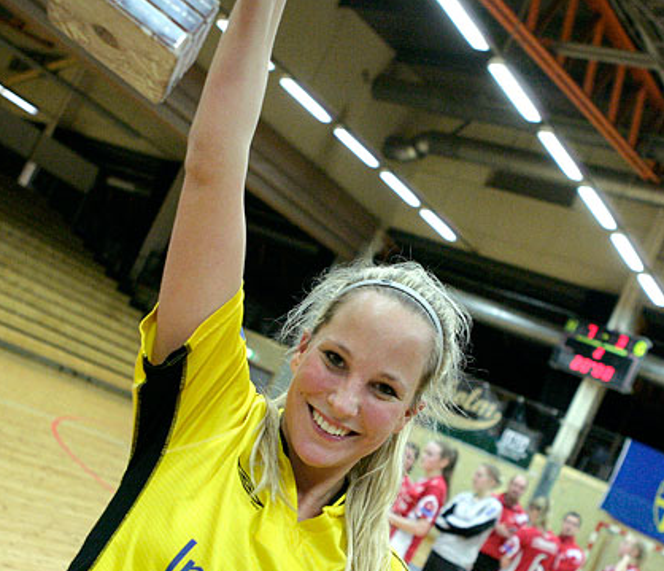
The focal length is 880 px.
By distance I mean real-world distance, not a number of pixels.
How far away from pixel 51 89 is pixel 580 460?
55.7 ft

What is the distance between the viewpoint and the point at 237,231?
129 centimetres

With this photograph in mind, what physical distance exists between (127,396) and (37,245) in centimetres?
427

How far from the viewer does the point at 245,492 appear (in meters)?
1.27

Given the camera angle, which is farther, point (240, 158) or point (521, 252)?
point (521, 252)

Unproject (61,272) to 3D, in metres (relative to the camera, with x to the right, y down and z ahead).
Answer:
(-5.68, -0.26, 18.35)

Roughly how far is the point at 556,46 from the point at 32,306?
35.7ft

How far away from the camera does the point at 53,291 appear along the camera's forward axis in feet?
57.3

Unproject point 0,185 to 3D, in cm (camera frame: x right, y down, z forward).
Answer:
(-777, -233, 2067)

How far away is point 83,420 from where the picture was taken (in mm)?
11877

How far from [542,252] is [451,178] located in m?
2.34

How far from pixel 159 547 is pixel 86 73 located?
21738 mm

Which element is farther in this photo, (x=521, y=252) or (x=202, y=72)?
(x=521, y=252)

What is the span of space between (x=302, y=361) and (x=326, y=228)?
604 inches

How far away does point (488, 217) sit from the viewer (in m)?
17.0

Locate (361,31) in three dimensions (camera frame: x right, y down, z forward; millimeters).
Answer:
(493, -4263, 15098)

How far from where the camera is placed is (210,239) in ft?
4.16

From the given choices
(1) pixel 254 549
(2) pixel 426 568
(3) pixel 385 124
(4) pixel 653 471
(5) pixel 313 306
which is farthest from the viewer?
(3) pixel 385 124

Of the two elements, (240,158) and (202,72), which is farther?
(202,72)

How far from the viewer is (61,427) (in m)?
10.6

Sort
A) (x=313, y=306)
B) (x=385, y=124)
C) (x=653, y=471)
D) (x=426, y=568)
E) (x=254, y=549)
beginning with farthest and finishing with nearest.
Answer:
(x=385, y=124) → (x=653, y=471) → (x=426, y=568) → (x=313, y=306) → (x=254, y=549)

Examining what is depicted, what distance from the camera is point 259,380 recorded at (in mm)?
14202

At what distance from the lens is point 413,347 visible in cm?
138
